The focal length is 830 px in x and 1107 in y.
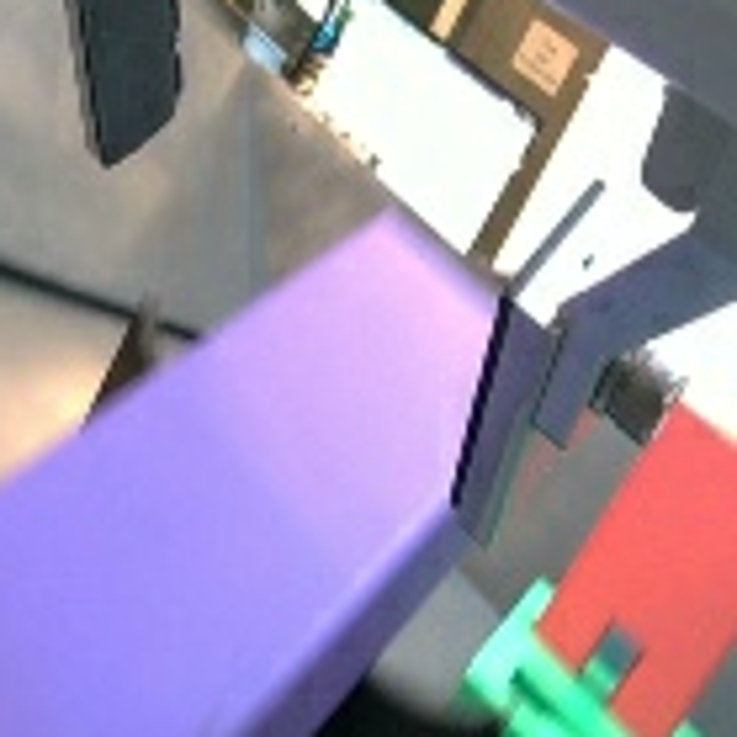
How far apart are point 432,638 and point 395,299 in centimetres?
28.7

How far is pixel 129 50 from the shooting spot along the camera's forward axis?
15.9cm

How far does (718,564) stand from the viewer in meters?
0.357

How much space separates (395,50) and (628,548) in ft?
10.506

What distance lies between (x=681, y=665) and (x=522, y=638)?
2.59 inches

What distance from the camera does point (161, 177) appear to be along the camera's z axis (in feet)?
1.801

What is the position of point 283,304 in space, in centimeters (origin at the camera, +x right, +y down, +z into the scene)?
(-2.0, -1.1, 19.4)

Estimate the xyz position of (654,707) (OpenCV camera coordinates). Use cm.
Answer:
(11.9, 10.8, 36.0)

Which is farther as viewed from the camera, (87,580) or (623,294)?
(87,580)

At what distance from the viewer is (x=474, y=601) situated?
22.83 inches

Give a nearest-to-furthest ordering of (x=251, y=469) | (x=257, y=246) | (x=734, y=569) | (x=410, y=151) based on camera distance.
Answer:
(x=251, y=469) → (x=734, y=569) → (x=257, y=246) → (x=410, y=151)

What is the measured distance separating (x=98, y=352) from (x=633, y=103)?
2.311 m

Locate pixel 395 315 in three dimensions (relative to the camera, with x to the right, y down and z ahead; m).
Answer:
(0.006, -0.009, 0.202)

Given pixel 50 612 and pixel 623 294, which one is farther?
pixel 50 612

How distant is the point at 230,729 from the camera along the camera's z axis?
13.1 cm

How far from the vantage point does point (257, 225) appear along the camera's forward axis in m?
0.684

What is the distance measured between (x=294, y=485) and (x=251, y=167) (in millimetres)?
552

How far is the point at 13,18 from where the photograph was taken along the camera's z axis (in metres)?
0.428

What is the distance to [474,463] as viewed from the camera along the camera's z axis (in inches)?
5.54

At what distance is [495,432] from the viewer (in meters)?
0.135

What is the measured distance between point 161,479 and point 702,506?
0.891 ft

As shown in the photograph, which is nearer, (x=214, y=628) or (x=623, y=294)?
(x=623, y=294)

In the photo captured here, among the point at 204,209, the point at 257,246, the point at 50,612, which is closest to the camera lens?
the point at 50,612
